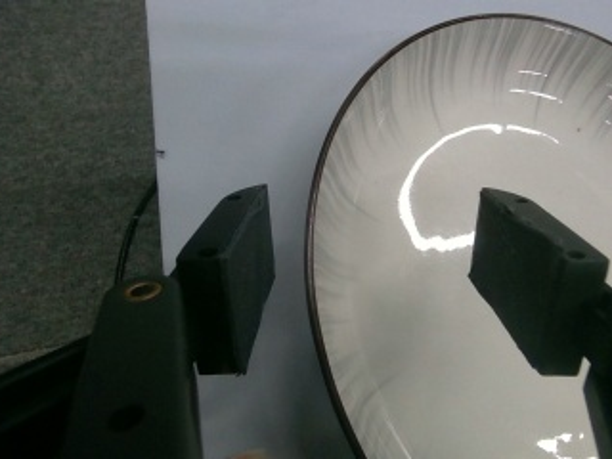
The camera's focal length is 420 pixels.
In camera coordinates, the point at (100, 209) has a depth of 0.756 metres.
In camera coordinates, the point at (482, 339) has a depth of 0.122 metres.
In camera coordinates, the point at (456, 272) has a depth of 0.127 metres.
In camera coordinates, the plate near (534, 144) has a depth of 0.150 metres.
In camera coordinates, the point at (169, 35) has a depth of 0.138 metres.
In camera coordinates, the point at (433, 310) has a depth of 0.121 metres.
